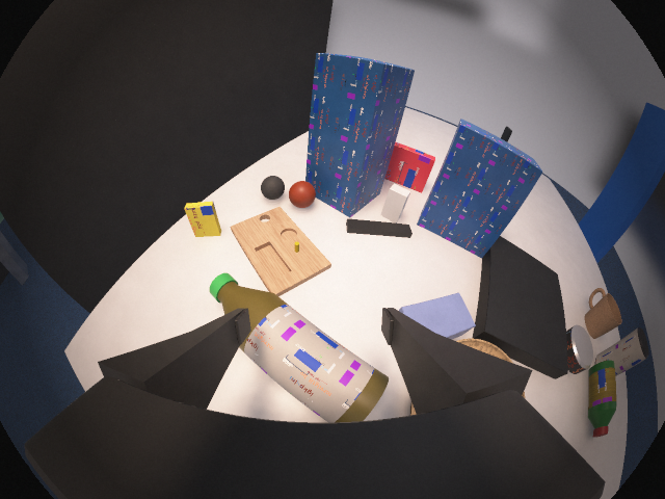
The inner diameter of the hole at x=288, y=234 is 0.9 in.
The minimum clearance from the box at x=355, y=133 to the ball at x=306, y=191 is 0.4 in.
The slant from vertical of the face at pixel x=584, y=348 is 90°.
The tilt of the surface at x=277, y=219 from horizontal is 0°.
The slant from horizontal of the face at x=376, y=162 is 90°.
